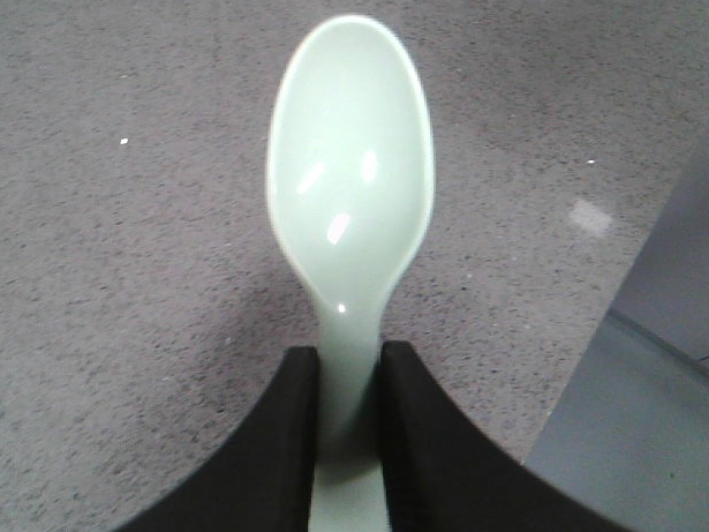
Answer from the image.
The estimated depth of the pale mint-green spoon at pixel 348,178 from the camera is 5.0 inches.
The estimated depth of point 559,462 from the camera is 45.6 inches.
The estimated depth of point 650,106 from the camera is 19.8 inches.
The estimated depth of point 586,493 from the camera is 44.8 inches.
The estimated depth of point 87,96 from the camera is 17.8 inches.
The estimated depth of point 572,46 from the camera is 20.7 inches.
